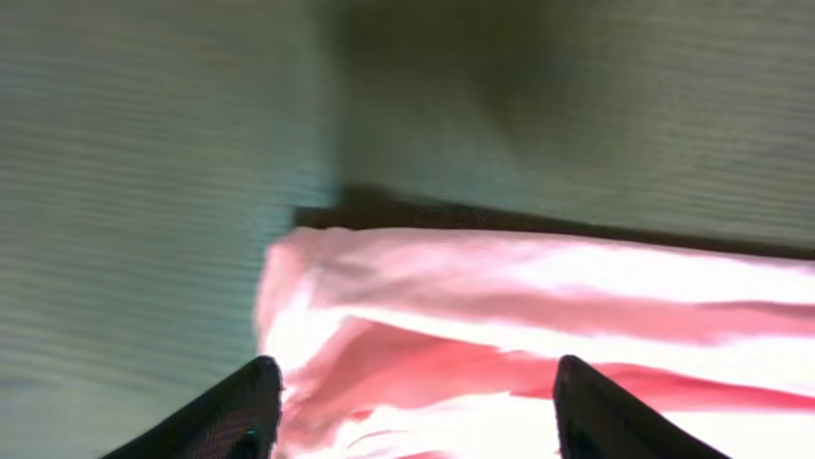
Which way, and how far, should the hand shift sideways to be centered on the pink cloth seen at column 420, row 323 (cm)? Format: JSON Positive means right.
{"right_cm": 0.5}
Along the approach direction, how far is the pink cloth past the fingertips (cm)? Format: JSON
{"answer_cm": 5.2}
